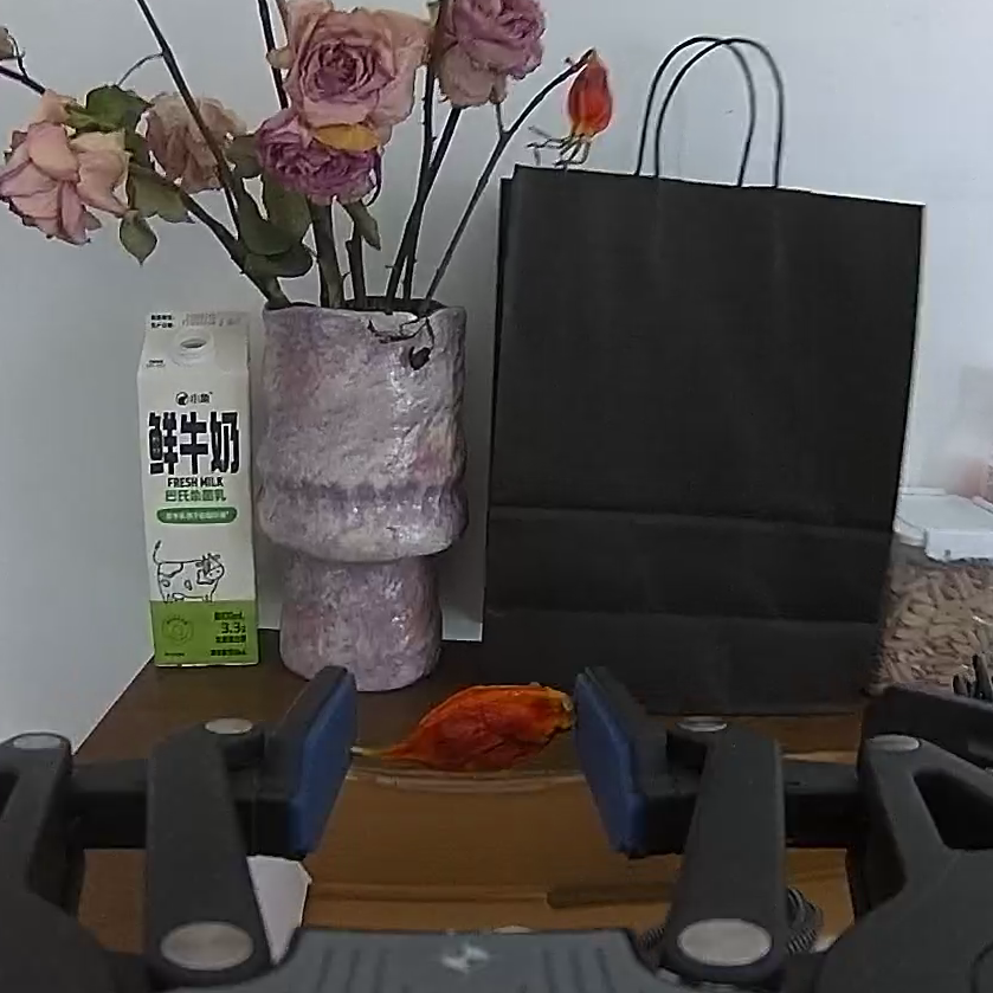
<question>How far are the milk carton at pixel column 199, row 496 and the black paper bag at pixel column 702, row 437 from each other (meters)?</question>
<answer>0.315 m.</answer>
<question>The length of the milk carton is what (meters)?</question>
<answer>0.236 m.</answer>
